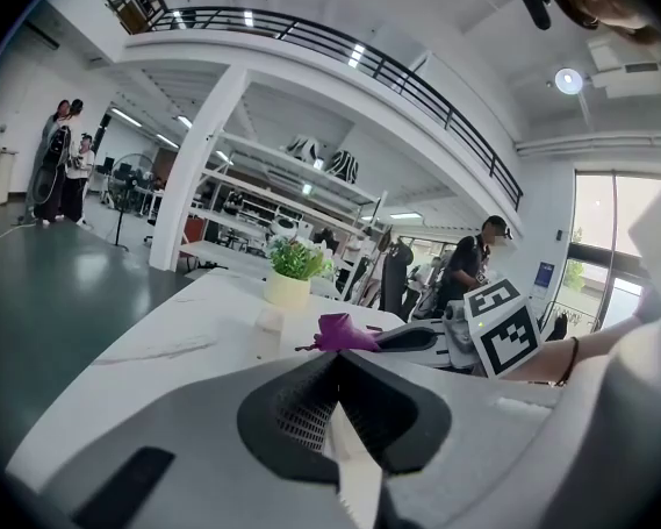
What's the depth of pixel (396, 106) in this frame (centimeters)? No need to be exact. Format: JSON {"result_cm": 144}
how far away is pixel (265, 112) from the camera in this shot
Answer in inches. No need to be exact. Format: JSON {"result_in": 90}
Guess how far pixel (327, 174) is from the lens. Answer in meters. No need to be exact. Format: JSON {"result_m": 1.66}
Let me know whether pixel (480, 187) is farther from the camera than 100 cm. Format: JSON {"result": true}
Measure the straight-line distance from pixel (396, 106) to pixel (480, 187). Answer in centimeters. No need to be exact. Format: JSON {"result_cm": 168}
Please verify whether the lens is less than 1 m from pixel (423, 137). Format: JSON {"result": false}
